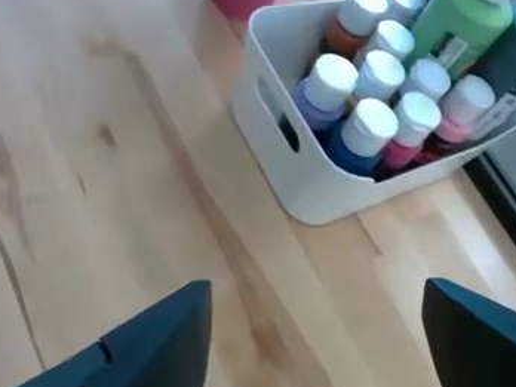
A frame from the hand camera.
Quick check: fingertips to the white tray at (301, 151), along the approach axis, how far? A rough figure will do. 20 cm
